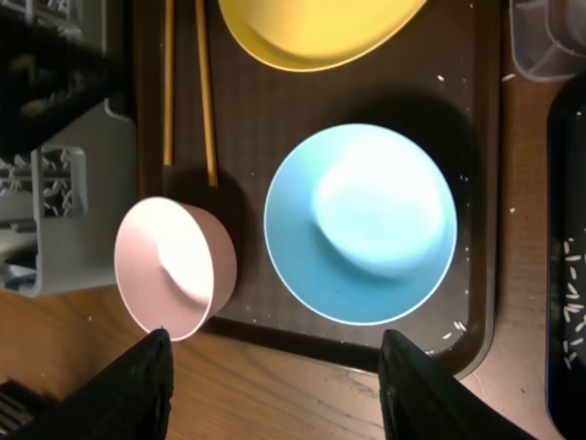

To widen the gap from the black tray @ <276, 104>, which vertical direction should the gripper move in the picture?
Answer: Down
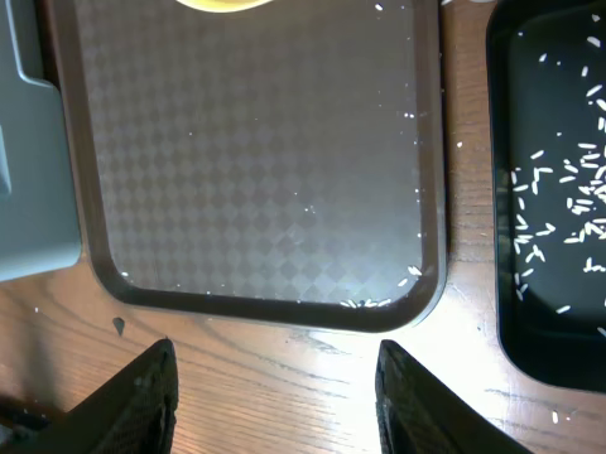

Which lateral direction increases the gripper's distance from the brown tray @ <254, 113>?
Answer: Right
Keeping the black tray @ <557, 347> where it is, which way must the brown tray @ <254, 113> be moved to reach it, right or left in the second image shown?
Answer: Right
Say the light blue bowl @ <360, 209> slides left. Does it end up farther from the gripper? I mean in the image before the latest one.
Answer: No
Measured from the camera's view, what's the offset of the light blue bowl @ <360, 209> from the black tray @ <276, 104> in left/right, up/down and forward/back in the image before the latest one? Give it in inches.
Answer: 2.3 in right; 3.3 in down; 1.5 in back
